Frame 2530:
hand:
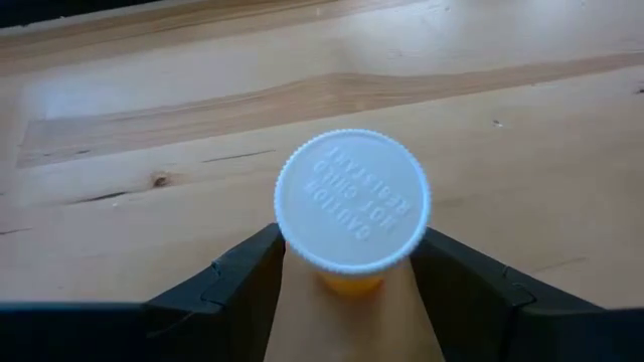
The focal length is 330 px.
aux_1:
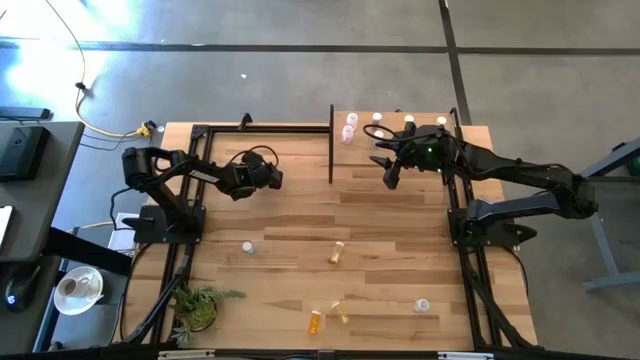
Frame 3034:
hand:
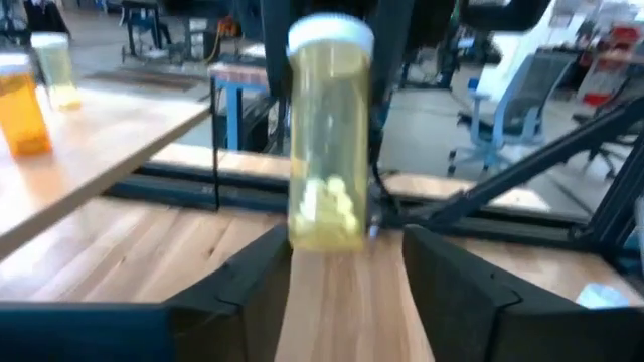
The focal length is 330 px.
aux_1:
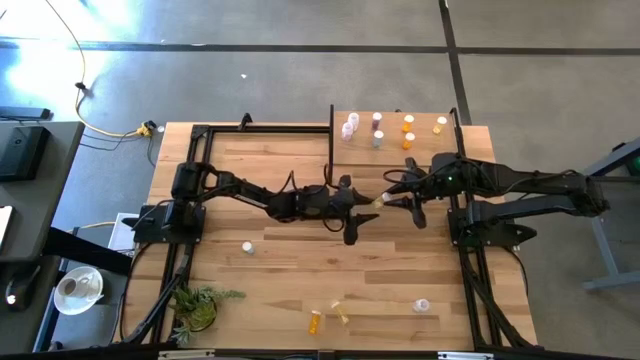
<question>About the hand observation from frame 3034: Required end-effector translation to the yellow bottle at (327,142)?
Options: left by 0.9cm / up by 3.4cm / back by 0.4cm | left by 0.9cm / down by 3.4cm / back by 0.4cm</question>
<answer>left by 0.9cm / up by 3.4cm / back by 0.4cm</answer>
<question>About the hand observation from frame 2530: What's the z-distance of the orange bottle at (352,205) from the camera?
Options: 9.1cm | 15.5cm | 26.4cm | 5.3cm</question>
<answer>5.3cm</answer>
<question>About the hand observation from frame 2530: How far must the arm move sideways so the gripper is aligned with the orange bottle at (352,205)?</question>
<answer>Left by 0.5cm.</answer>
